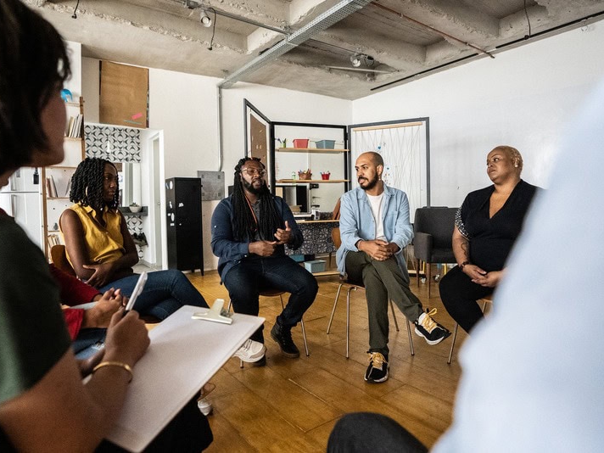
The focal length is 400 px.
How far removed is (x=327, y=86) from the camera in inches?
260

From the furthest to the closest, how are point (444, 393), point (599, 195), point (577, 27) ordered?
point (577, 27)
point (444, 393)
point (599, 195)

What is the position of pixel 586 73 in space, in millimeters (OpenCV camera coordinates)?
(3150, -1697, 4512)

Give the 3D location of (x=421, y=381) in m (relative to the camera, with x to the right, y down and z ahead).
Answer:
(0.68, 0.88, 2.30)

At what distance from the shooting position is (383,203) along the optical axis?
2993 mm

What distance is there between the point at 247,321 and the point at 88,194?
158cm

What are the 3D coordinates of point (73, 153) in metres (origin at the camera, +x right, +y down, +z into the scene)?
(-2.69, -0.85, 4.69)

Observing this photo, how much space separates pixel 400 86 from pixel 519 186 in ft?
15.0

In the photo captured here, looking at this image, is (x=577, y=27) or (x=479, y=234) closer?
(x=479, y=234)

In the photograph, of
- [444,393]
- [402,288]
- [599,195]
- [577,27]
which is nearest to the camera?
[599,195]

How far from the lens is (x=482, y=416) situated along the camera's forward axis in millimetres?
278

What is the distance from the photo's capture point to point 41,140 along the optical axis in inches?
24.0

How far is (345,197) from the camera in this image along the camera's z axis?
302 centimetres

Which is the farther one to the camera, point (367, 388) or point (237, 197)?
point (237, 197)

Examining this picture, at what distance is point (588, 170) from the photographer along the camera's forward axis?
0.25m

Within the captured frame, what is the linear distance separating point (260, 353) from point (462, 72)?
5008mm

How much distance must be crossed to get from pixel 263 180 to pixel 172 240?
3.15m

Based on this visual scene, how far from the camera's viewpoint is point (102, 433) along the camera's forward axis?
0.60 meters

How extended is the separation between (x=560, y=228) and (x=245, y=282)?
2.35 m

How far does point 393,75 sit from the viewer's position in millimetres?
6181

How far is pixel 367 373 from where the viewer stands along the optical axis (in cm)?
231

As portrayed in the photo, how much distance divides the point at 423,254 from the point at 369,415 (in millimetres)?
3910

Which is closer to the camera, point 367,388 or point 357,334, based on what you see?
point 367,388
